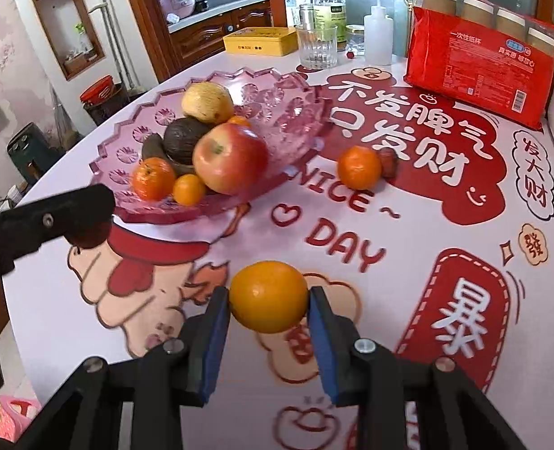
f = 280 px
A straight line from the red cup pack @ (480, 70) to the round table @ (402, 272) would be 0.388 m long.
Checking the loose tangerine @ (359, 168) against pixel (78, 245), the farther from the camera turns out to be the loose tangerine @ (359, 168).
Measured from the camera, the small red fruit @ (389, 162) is 0.268 m away.
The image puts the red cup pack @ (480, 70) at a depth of 0.309 m.
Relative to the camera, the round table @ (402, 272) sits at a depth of 0.221 m.
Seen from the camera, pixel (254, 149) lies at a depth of 0.234 m.
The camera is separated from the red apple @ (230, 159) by 0.229 m.
